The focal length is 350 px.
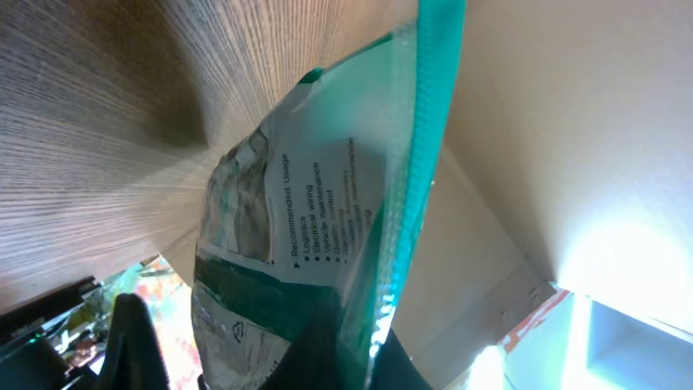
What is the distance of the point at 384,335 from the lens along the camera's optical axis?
7.1 cm

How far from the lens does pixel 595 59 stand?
459 mm

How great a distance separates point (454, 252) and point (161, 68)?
916 millimetres

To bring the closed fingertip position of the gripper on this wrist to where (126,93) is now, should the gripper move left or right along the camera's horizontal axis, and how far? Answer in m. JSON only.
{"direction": "left", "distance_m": 0.091}

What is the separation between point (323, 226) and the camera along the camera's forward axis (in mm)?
110

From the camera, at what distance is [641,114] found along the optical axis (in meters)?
0.454

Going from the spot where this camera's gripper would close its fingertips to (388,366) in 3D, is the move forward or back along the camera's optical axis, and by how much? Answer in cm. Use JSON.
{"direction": "back", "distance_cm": 3.5}

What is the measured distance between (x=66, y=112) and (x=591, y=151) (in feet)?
2.194

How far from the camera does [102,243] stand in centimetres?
36.1

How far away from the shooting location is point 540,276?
1014 millimetres

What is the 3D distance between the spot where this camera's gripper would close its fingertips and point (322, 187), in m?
0.039

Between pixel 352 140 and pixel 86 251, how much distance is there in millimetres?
371

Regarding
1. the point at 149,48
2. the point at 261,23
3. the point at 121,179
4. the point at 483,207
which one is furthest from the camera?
the point at 483,207

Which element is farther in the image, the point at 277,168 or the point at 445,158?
the point at 445,158

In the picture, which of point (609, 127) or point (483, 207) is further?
point (483, 207)

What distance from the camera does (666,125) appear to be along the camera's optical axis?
0.435 meters

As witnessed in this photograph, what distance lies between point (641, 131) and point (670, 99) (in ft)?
0.216

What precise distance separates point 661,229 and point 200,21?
28.09 inches

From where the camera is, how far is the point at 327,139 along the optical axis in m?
0.106

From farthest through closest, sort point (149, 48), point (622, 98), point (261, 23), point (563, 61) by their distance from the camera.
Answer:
point (563, 61) → point (622, 98) → point (261, 23) → point (149, 48)

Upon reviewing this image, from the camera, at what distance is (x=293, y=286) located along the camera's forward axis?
119 millimetres

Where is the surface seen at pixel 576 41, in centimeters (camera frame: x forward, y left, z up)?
(46.6, -30.7, 20.7)

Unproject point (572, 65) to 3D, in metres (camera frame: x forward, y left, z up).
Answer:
(0.493, -0.319, 0.185)

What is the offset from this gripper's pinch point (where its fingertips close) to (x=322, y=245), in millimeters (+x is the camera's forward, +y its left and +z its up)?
(16, 7, 18)

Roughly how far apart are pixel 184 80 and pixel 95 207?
0.143 meters

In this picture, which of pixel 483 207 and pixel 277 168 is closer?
pixel 277 168

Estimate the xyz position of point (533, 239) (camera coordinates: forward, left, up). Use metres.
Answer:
(0.946, -0.503, -0.119)
